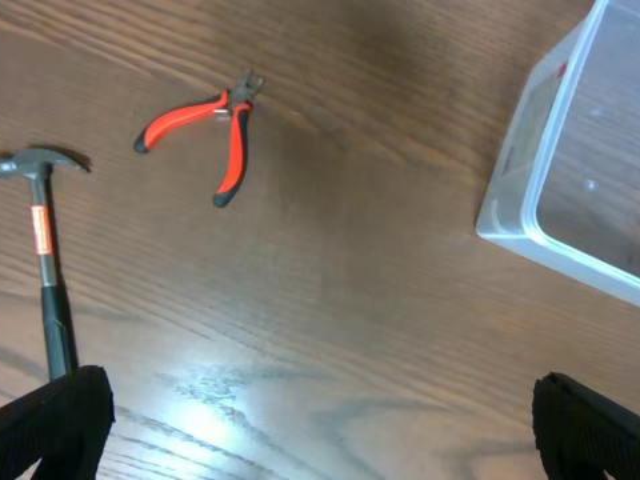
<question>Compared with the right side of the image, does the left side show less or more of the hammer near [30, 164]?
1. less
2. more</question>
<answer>2</answer>
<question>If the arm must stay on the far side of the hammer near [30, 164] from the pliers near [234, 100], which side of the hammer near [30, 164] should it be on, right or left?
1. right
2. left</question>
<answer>2</answer>
